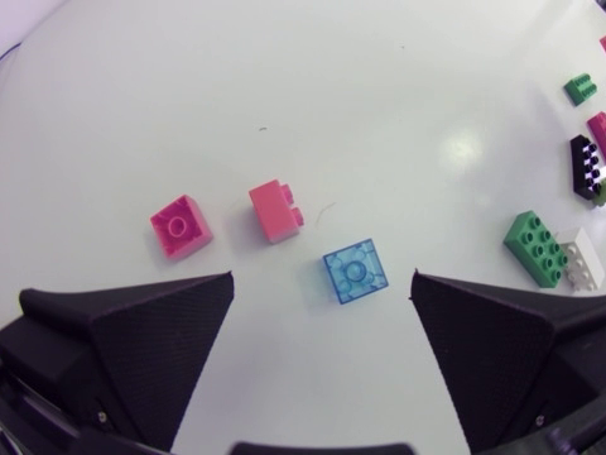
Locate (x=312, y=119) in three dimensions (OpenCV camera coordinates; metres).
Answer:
(0.007, -0.081, 0.206)

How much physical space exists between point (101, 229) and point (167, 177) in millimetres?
76

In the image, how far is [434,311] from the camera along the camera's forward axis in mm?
86

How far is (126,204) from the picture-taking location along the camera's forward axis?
0.658ft

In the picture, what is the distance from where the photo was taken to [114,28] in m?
0.236

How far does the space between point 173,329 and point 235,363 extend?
0.129 meters

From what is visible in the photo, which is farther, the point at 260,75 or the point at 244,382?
the point at 260,75

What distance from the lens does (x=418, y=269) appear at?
18.8 cm

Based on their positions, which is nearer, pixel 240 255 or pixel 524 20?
pixel 240 255

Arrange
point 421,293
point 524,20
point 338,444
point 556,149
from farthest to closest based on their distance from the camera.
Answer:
point 524,20 → point 556,149 → point 338,444 → point 421,293

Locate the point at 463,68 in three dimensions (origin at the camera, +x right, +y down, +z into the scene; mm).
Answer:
(153, -149, 211)

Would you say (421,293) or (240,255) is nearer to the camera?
(421,293)

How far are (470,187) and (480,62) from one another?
0.144 metres

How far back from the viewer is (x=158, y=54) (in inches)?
8.76

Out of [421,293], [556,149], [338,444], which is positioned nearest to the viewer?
[421,293]

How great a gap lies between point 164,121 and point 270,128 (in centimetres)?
9.4

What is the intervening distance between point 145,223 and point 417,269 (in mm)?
203

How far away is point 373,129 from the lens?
204 millimetres

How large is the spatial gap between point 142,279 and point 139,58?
21.8cm

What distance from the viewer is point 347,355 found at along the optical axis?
0.594 ft

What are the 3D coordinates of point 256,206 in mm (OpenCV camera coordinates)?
(-27, -12, 166)

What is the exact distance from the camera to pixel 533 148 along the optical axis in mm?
199

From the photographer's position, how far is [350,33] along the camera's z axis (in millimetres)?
219
